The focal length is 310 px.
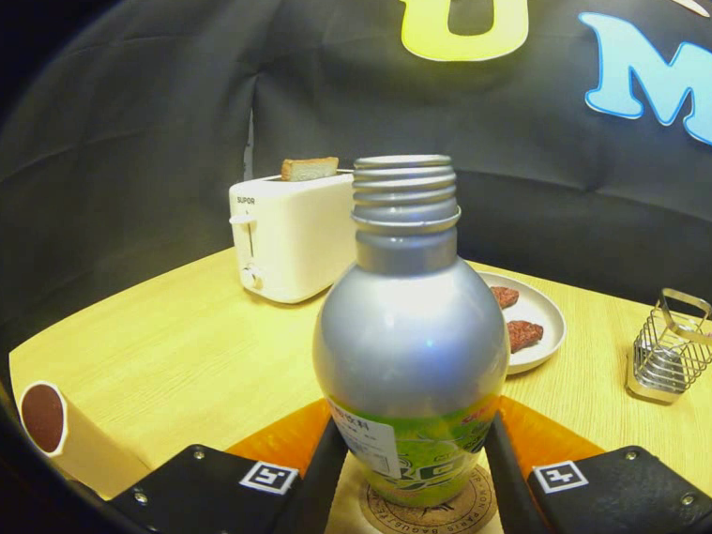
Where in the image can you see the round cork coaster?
[430, 513]

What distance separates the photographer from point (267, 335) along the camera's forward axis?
1.105 ft

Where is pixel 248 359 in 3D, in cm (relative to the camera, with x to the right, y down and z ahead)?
(-11.7, 10.8, 29.7)

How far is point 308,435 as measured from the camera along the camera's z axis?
0.338ft

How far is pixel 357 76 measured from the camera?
1.985ft

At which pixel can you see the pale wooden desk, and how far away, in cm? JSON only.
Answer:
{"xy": [184, 358], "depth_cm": 29.5}

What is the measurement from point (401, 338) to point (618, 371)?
291 millimetres

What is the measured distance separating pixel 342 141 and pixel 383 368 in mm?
727

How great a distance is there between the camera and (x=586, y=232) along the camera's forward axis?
1.332 ft

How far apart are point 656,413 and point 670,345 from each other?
0.079m

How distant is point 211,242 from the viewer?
37.38 inches

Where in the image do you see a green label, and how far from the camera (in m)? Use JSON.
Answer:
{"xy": [422, 447], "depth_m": 0.081}

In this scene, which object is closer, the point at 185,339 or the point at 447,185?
the point at 447,185

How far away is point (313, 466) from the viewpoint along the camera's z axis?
3.18 inches

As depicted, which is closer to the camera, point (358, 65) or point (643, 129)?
point (643, 129)

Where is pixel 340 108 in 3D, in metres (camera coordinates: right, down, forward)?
(-0.057, -0.445, 0.665)

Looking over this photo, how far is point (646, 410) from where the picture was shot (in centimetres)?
14.6

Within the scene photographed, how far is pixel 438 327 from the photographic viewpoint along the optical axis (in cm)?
7.4

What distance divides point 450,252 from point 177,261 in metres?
0.992

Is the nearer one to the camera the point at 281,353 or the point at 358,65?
the point at 281,353
